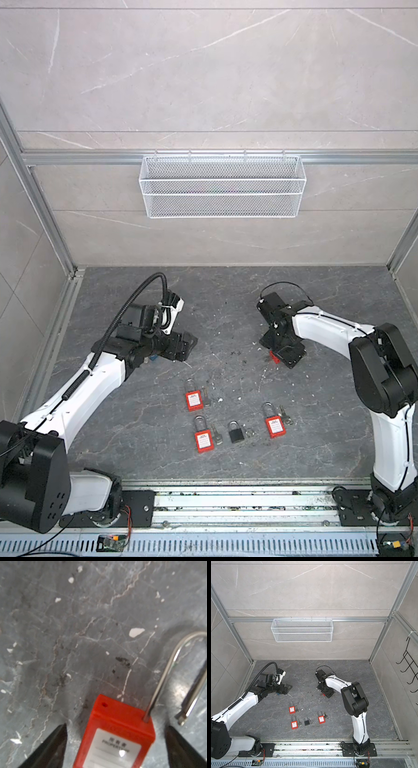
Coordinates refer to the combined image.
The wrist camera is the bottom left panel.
the red padlock located at x=115, y=738 from gripper fingertips = 1.8 centimetres.
